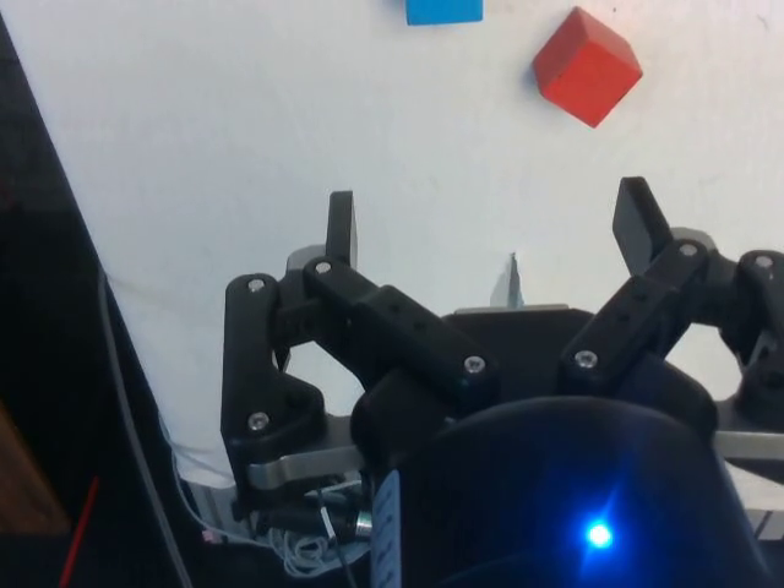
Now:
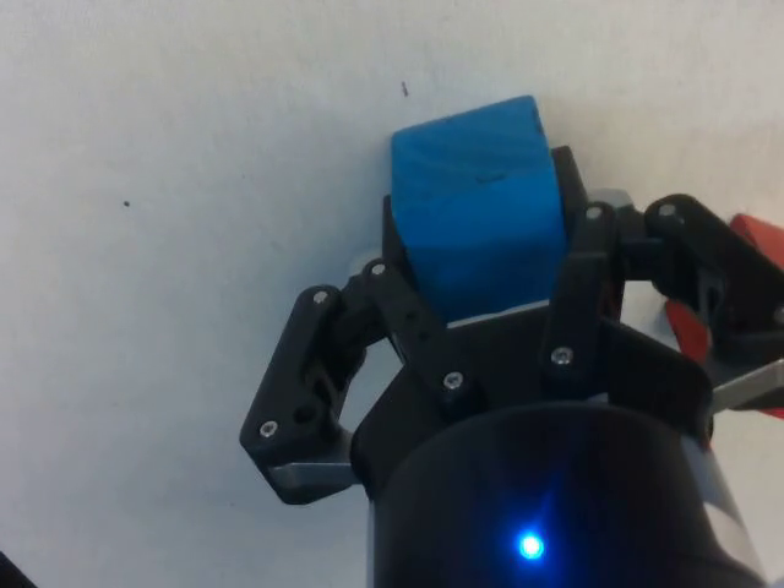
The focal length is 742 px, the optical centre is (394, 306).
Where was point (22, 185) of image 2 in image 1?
out of view
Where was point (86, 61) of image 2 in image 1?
out of view
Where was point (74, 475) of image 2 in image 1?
[151, 138]
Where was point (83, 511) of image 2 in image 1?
[148, 170]
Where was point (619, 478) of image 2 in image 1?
on the gripper
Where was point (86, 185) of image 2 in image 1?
out of view
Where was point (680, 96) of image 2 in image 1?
out of view
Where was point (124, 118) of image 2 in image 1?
out of view
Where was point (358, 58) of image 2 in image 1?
out of view
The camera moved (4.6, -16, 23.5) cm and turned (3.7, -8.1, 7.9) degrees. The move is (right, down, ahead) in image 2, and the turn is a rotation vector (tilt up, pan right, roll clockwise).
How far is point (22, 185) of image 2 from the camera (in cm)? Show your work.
In image 1: out of view, so can't triangulate
Depth ≈ 27.6 cm
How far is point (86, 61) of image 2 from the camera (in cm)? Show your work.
In image 1: out of view, so can't triangulate
Depth ≈ 24.5 cm
